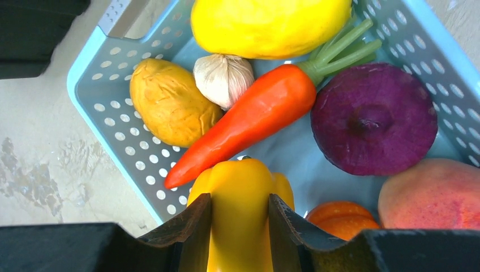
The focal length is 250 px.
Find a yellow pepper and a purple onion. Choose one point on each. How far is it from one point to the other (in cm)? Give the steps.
Yellow pepper: pixel (241, 186), depth ~ 13.4 cm
Purple onion: pixel (373, 116), depth ~ 14.2 cm
Offset in the image plane ~ 8.6 cm
Depth offset = 14.2 - 13.4 = 0.8 cm
Distance = sqrt(offset in the image plane**2 + depth offset**2) = sqrt(8.6**2 + 0.8**2) = 8.6 cm
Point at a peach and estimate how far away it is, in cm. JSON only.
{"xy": [436, 196], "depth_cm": 13.4}
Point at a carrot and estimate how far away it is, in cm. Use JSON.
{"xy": [255, 116], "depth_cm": 17.3}
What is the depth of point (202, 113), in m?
0.197
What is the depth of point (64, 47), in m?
0.295
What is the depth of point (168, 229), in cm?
8.5
